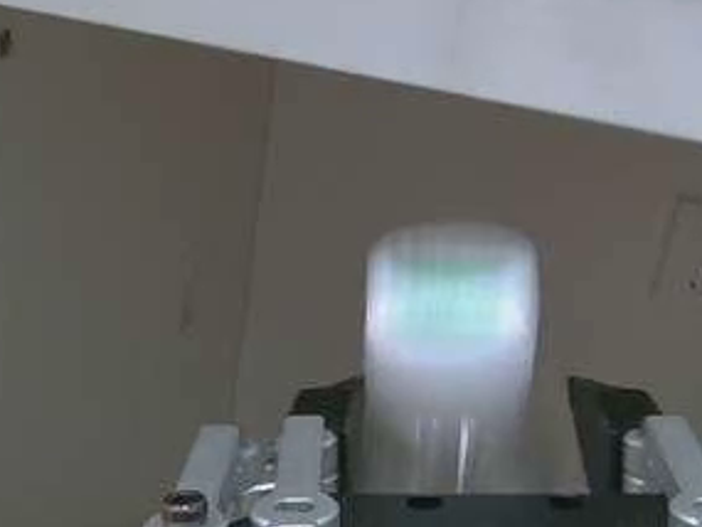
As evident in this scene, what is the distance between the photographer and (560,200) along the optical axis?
0.678 metres

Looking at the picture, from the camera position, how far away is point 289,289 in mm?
743

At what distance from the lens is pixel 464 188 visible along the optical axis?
685 mm

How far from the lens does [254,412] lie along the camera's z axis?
0.793 meters

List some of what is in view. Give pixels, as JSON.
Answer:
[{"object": "small green-and-silver can", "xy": [449, 316]}]

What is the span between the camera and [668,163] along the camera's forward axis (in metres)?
0.654

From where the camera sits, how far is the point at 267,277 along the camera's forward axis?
2.437 feet
